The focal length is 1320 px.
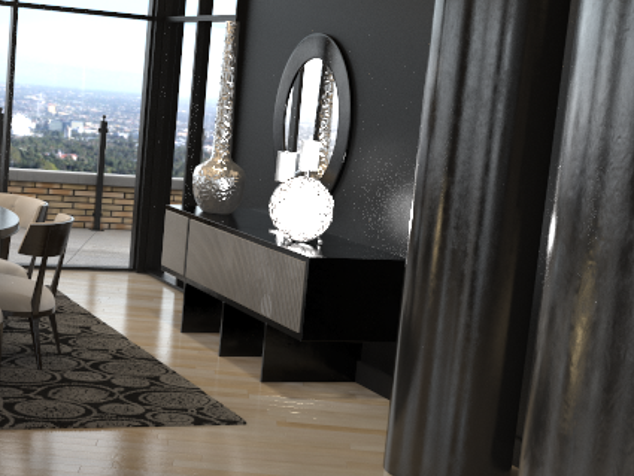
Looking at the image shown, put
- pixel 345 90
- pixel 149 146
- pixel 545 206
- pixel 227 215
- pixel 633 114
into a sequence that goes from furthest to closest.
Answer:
pixel 149 146 → pixel 227 215 → pixel 345 90 → pixel 545 206 → pixel 633 114

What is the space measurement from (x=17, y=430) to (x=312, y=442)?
53.1 inches

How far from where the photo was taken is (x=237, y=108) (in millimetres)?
9167

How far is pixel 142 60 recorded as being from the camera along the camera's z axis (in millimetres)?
10509

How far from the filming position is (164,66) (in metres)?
10.5

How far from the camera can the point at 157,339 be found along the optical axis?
8.05 m

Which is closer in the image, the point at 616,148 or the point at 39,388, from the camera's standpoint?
the point at 616,148

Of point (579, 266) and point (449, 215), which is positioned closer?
point (579, 266)

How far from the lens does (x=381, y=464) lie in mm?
5802

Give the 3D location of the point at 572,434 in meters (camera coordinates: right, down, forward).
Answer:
(0.29, 0.22, 1.49)

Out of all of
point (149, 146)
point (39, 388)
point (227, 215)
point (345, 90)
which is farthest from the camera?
point (149, 146)

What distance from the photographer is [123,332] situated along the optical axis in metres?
8.17

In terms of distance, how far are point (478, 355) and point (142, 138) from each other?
5640mm

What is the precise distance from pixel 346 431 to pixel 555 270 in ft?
15.8

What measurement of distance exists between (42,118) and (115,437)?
4.97m

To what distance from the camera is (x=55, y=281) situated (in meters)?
7.17

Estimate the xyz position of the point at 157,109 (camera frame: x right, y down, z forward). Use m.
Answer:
(-1.27, -1.02, 10.49)

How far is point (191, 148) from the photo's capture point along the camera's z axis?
9863 mm

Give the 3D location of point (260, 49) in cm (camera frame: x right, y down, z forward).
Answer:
(-38, -125, 886)

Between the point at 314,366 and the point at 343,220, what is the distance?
36.0 inches

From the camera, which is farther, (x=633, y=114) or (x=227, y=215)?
(x=227, y=215)

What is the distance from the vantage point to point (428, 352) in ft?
18.0

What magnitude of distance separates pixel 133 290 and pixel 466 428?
4760 mm
